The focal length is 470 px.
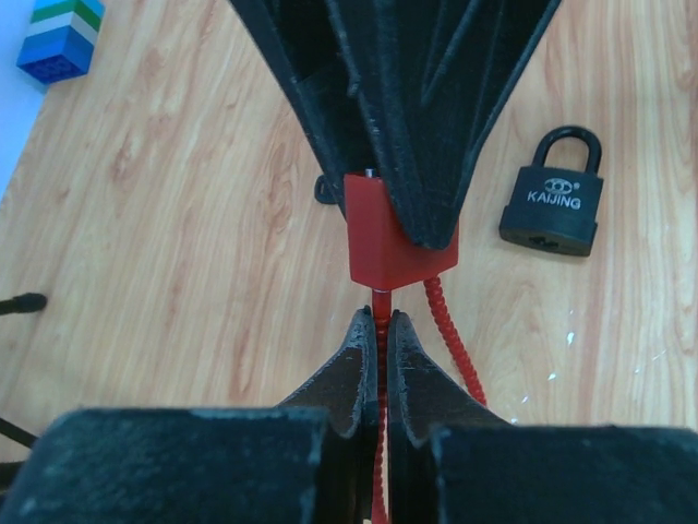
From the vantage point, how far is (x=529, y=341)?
285 millimetres

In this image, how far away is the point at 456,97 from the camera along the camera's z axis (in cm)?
11.3

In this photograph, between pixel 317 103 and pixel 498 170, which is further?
pixel 498 170

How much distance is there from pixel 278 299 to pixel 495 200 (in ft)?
0.574

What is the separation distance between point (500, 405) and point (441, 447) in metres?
0.270

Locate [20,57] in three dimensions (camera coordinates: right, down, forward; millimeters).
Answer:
(-354, -222, 540)

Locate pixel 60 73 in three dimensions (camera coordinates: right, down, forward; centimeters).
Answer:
(-31.7, -20.8, 54.8)

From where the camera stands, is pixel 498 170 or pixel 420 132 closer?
pixel 420 132

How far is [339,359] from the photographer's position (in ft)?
0.339

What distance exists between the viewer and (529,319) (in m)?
0.289

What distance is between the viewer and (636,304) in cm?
26.8

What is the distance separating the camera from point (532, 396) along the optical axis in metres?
0.274

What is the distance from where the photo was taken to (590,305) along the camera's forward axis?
0.278 meters

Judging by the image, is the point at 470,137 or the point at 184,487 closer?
the point at 184,487

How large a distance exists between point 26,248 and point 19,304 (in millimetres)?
86

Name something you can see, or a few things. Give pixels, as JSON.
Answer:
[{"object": "thin red ribbed cable", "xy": [381, 360]}]

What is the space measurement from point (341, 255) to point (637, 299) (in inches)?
7.84

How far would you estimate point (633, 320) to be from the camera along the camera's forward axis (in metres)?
0.266
